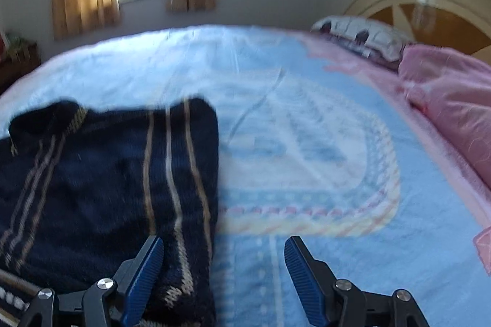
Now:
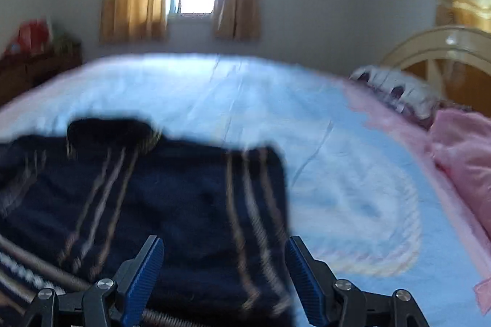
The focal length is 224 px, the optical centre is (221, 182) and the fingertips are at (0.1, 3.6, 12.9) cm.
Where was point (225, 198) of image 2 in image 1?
[142, 163]
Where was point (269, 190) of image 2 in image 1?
[190, 146]
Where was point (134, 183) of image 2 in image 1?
[60, 167]
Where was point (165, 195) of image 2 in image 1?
[85, 172]
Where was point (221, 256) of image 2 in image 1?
[133, 228]
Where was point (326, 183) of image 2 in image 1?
[272, 131]
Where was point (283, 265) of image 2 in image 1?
[204, 232]
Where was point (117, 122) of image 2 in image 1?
[48, 108]
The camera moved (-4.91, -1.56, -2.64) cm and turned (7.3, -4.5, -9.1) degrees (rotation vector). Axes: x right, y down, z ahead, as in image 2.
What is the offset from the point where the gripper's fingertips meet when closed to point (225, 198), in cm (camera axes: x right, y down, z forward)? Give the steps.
Same point in image 1: (142, 163)
Lens distortion: small
Without the rotation = (142, 163) rotated by (-7.3, 4.5, 9.1) degrees = (163, 181)
Disparity in x = 163 - 225 = -62 px
Pixels from centre = 163 - 221 = -58 px
Depth = (focal length · move right - pixels from centre · move ahead) / disparity = (224 · (-4.91) - (-58) · (-2.64)) / (-62) = (-1099.84 - 153.12) / (-62) = -1252.96 / (-62) = 20.2 cm
Right of the camera = (x - centre x) · depth / focal length = (225 - 221) · 20.2 / 224 = 0.4 cm
Down from the camera = (y - centre y) · depth / focal length = (198 - 182) · 20.2 / 224 = 1.4 cm
Offset = (right, down, depth) - fingertips = (0.4, 1.4, 20.2) - (0.1, 3.6, 12.9) = (0.3, -2.2, 7.3) cm
Would closing now pinch that exact spot? no
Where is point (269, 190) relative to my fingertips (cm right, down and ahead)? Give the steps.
Same point in image 1: (190, 146)
Lens distortion: small
Without the rotation = (190, 146) rotated by (-7.3, 4.5, 9.1) degrees = (212, 172)
Disparity in x = 212 - 269 = -57 px
Pixels from centre = 212 - 221 = -9 px
Depth = (focal length · move right - pixels from centre · move ahead) / disparity = (224 · (-4.91) - (-9) · (-2.64)) / (-57) = (-1099.84 - 23.76) / (-57) = -1123.6 / (-57) = 19.7 cm
Right of the camera = (x - centre x) · depth / focal length = (269 - 221) · 19.7 / 224 = 4.2 cm
Down from the camera = (y - centre y) · depth / focal length = (190 - 182) · 19.7 / 224 = 0.7 cm
Offset = (right, down, depth) - fingertips = (4.2, 0.7, 19.7) - (0.1, 3.6, 12.9) = (4.1, -2.9, 6.8) cm
Would closing now pinch that exact spot? no
